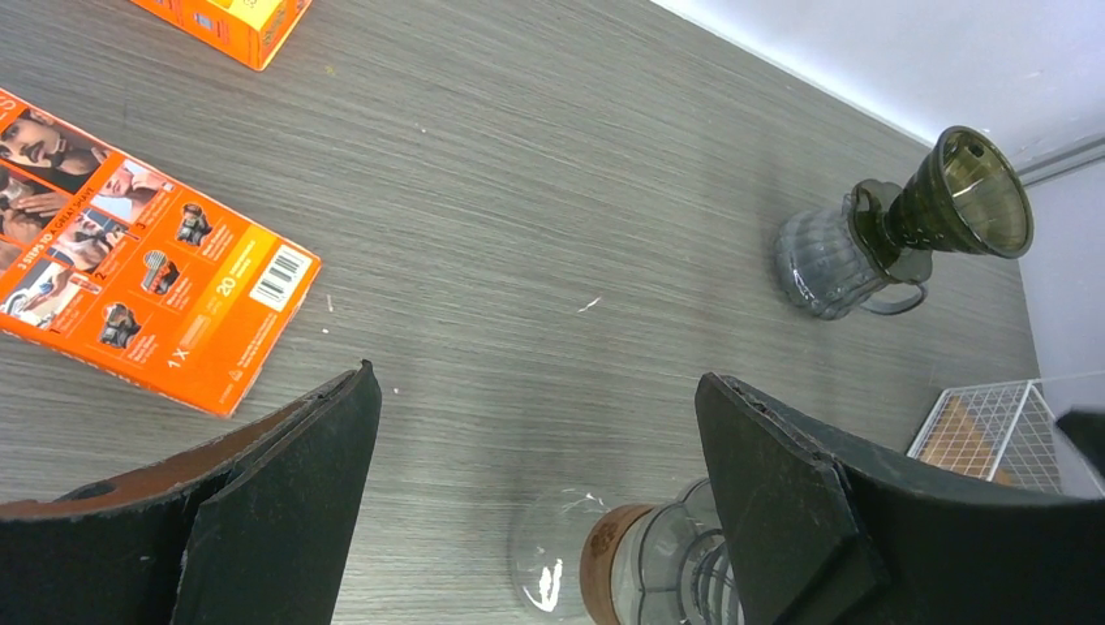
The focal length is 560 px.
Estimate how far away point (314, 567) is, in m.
0.106
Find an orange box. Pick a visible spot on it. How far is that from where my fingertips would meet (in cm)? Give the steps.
Where the fingertips would meet: at (540, 383), depth ≈ 14.9 cm
Orange box: at (155, 287), depth ≈ 28.6 cm
Ahead = object depth − fingertip depth = 28.6 − 14.9 = 13.7 cm
Right of the fingertips ≈ -20.0 cm
Down from the fingertips ≈ -3.2 cm
Distance = √(ahead² + right² + down²) = √(13.7² + (-20.0)² + (-3.2)²) = 24.5 cm
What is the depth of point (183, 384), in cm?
28.2
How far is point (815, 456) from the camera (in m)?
0.087
